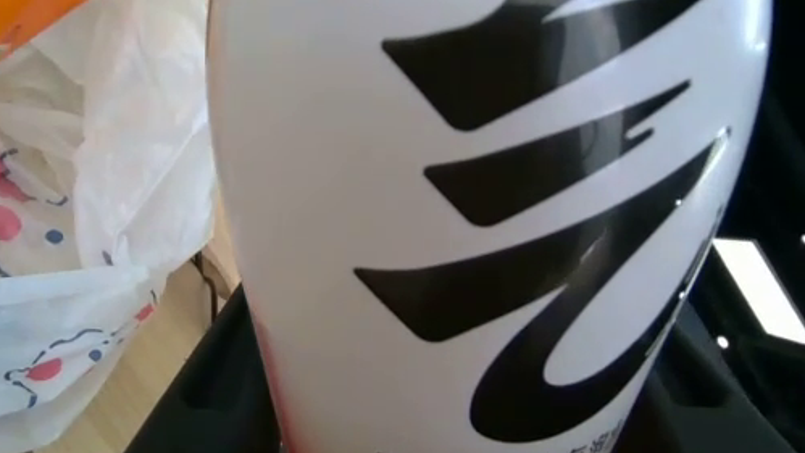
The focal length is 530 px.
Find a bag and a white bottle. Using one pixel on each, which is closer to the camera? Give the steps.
Bag: pixel (44, 337), depth ~ 16.6 cm
White bottle: pixel (494, 221), depth ~ 5.4 cm
Comparison: 5.4 < 16.6
Closer: white bottle
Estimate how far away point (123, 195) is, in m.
0.24
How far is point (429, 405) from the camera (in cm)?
6.6
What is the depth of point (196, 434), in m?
0.07
